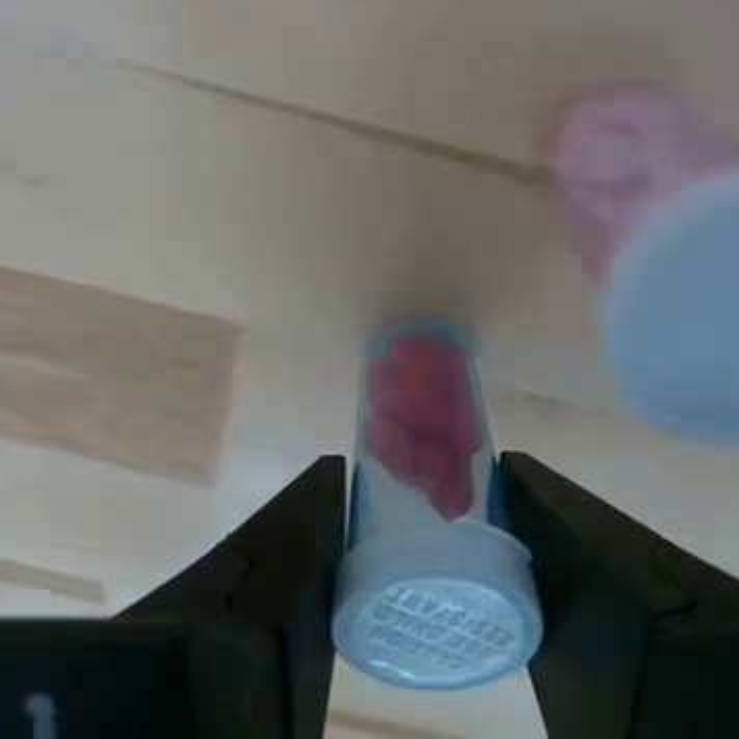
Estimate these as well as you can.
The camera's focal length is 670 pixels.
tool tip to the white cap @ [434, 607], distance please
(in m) 0.032 m
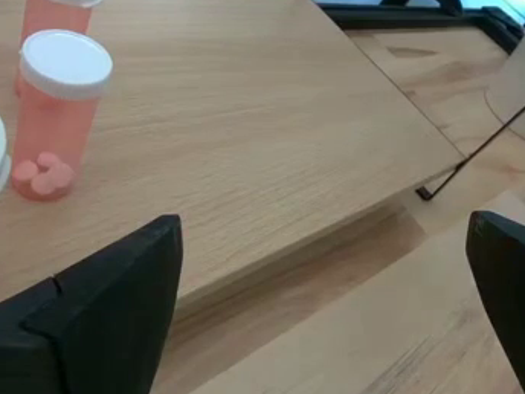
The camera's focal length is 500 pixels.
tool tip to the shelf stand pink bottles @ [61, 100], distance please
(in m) 0.090 m
